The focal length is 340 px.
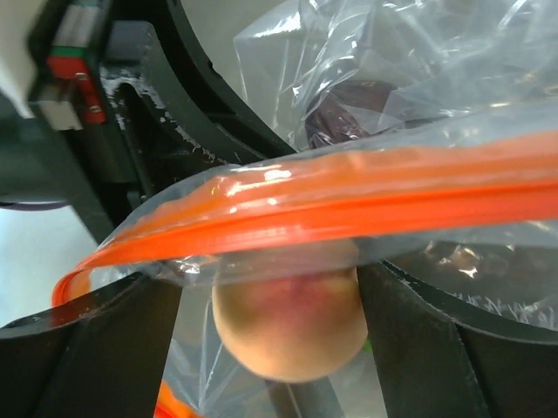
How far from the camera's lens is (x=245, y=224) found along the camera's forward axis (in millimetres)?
77

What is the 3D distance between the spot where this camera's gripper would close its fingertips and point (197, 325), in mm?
125

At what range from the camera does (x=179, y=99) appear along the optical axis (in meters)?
0.10

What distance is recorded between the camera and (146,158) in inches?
4.25

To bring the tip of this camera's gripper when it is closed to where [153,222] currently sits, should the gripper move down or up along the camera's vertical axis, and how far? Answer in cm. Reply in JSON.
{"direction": "up", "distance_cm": 1.7}

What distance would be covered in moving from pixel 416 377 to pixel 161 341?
0.08 m

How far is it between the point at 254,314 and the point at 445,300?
7.0 cm

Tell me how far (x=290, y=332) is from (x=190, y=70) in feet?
0.34

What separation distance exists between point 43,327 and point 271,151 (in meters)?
0.11

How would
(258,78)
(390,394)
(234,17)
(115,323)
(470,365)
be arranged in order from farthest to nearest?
(234,17), (258,78), (390,394), (115,323), (470,365)

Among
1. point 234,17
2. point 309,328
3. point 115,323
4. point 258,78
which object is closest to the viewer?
point 115,323

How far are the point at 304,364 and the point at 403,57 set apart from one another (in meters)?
0.16

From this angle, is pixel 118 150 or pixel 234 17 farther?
pixel 234 17

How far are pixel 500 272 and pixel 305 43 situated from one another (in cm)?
18.2

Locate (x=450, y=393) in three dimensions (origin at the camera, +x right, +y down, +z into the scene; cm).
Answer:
(3.7, 3.9, 7.2)

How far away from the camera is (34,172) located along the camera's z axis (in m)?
0.11

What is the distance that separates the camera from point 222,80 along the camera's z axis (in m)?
0.14

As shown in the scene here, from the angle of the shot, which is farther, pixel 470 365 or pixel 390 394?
pixel 390 394

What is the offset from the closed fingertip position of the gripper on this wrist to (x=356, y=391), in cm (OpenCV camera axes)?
(4.3, 7.2, 2.4)

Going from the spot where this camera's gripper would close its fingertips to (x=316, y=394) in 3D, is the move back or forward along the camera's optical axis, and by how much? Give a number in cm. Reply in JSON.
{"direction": "forward", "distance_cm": 3.7}

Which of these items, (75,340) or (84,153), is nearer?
(75,340)

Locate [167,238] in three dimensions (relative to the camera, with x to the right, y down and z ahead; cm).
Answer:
(-2.7, 0.6, 8.4)

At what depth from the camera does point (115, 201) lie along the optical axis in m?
0.12

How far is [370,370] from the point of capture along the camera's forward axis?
170 mm

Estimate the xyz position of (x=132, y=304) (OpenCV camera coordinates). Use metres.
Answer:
(-0.041, 0.026, 0.094)

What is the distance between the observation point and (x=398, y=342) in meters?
0.10

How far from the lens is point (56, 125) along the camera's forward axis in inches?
3.30
